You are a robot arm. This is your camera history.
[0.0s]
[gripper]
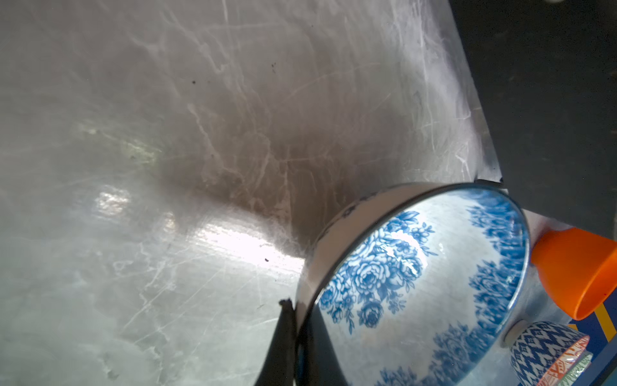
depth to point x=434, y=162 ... 16.1 centimeters
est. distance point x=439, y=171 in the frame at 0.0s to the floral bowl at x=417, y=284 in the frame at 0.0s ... 8.1 centimeters
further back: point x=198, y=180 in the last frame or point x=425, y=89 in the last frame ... point x=425, y=89 in the last frame
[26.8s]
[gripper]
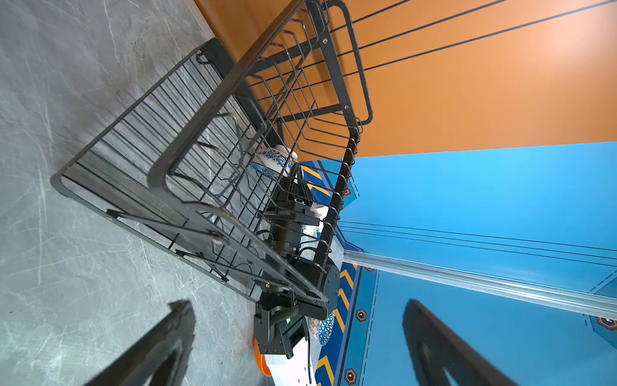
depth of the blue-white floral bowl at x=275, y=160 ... 39.9 centimeters
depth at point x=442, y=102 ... 38.2 centimeters
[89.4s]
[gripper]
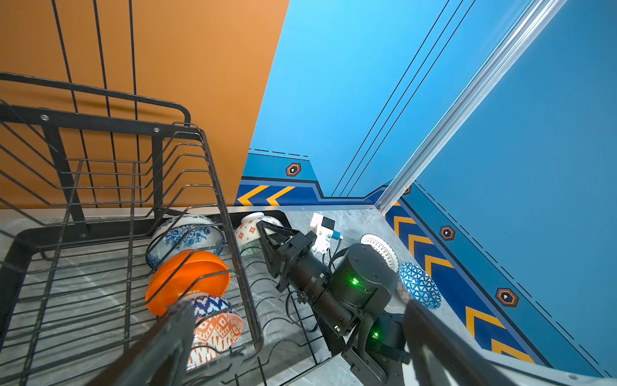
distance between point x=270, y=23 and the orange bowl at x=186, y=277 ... 38.5 centimeters
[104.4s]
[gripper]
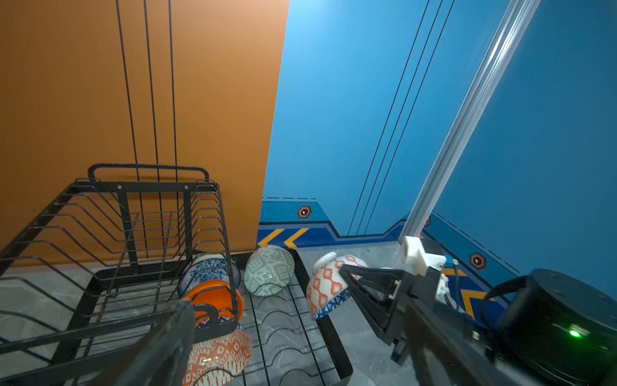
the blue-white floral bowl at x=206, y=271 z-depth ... 41.3 centimeters
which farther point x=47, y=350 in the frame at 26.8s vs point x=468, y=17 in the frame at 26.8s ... point x=468, y=17 in the frame at 26.8s
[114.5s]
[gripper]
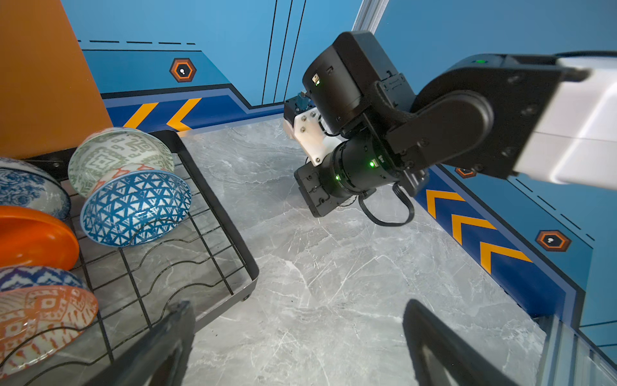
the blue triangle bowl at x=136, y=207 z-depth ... 27.4 centimeters
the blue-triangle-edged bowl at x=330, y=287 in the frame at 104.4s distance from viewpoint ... 28.2 centimeters
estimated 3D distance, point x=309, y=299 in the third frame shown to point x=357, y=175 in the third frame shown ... 47.5 centimeters
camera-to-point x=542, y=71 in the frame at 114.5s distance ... 10.4 centimeters
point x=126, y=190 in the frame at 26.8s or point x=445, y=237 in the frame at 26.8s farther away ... point x=445, y=237 in the frame at 26.8s
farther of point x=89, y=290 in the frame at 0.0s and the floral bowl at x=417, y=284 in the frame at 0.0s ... the floral bowl at x=417, y=284 in the frame at 0.0s
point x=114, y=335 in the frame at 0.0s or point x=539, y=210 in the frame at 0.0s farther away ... point x=539, y=210 in the frame at 0.0s
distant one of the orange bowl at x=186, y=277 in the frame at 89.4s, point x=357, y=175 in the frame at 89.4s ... point x=357, y=175 in the frame at 89.4s
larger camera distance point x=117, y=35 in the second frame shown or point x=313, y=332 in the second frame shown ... point x=313, y=332 in the second frame shown
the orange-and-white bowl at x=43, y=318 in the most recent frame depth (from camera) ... 22.9 centimeters
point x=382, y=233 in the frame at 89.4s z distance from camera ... 73.7 centimeters
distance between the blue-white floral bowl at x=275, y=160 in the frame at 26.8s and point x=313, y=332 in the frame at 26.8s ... 58.3 centimeters
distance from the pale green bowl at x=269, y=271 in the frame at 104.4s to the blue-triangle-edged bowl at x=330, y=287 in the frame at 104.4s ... 29.3 centimeters
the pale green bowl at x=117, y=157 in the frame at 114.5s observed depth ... 33.3 centimeters
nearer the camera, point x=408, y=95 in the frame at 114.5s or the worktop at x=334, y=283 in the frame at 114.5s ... point x=408, y=95 in the frame at 114.5s
